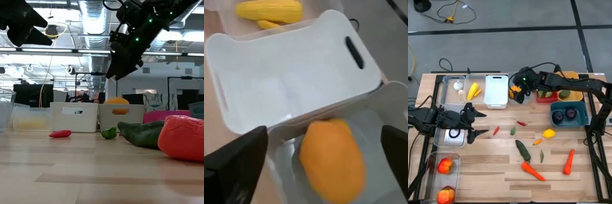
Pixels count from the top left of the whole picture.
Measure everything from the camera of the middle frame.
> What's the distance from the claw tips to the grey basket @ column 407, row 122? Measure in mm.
Something like 196 mm.
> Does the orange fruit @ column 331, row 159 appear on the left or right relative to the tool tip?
Right for the orange fruit @ column 331, row 159.
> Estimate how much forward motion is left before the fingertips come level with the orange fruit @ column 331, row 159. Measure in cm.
Roughly 8.2 cm.
